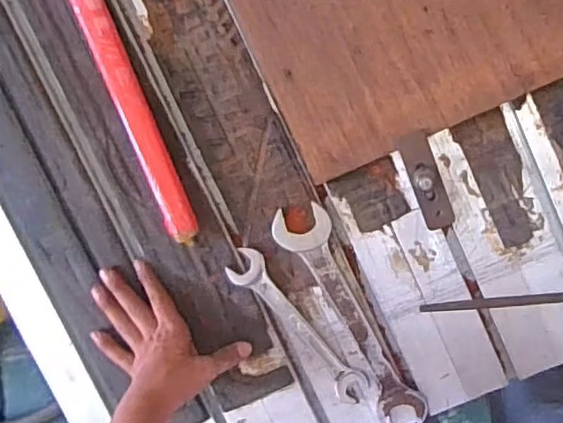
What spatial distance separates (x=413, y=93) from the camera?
1.828 feet

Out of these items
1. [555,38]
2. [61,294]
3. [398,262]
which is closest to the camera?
[555,38]

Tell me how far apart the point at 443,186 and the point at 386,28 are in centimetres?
15.9

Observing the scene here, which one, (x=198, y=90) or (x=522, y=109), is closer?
(x=522, y=109)

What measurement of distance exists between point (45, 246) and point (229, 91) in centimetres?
24.7

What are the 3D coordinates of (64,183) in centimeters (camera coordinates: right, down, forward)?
(-21.1, -2.8, 65.9)

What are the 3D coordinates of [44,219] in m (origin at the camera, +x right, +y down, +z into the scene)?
(-0.230, 0.007, 0.662)

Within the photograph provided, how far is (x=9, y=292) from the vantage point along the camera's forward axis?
693 millimetres

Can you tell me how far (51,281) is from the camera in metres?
0.681

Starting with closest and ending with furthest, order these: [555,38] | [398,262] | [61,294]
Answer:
[555,38] < [398,262] < [61,294]

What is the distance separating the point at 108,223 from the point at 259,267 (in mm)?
162

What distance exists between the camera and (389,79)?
1.838ft

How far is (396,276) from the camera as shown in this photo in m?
0.599

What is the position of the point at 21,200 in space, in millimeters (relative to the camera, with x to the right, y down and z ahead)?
(-253, -12, 666)

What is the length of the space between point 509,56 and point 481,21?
42 millimetres

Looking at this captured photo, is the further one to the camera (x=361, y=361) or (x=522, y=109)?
(x=361, y=361)

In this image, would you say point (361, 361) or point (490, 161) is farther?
point (361, 361)

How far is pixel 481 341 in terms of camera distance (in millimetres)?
594

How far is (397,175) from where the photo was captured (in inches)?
22.87

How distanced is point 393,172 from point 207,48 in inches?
8.54

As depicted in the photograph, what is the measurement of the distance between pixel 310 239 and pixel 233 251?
0.081 m

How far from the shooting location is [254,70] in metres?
0.600

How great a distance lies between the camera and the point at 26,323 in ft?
2.282
